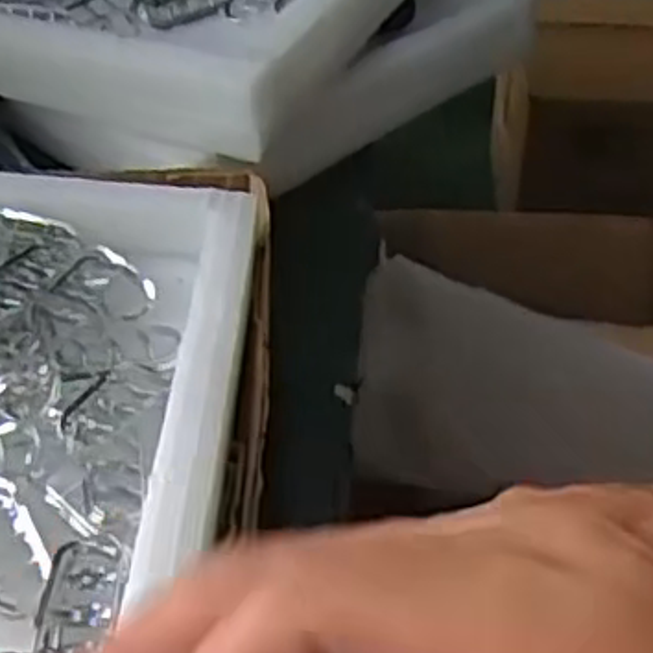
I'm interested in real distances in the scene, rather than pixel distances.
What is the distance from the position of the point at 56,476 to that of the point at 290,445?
56.2 centimetres

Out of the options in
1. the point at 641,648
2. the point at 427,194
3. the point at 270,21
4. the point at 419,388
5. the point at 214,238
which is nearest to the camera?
the point at 641,648

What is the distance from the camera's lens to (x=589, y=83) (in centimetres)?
161.4

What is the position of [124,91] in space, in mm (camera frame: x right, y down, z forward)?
(-95, -111, 512)

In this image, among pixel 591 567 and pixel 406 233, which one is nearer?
pixel 591 567

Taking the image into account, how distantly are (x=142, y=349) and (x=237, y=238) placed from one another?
0.065 m

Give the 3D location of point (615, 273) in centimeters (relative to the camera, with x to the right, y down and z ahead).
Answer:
(31.1, -5.8, 120.3)

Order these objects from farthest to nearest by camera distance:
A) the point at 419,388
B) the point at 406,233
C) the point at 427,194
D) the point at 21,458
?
1. the point at 427,194
2. the point at 406,233
3. the point at 419,388
4. the point at 21,458

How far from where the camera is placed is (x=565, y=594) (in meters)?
0.170

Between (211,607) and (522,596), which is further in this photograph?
(211,607)

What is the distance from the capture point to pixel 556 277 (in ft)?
3.945

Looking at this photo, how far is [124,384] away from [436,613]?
0.766 ft

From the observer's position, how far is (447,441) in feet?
3.131

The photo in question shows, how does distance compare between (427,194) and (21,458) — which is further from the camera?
(427,194)

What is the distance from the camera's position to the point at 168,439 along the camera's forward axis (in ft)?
1.142

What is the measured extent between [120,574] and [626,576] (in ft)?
0.640

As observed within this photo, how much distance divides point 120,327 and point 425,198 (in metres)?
1.360

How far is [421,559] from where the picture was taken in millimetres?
179

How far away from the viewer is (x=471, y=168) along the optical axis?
1.740 meters

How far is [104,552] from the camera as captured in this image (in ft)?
1.090

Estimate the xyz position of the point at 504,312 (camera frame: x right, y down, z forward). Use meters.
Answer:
(0.162, -0.013, 1.018)

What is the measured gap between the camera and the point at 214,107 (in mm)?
499

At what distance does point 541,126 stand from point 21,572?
146.4cm
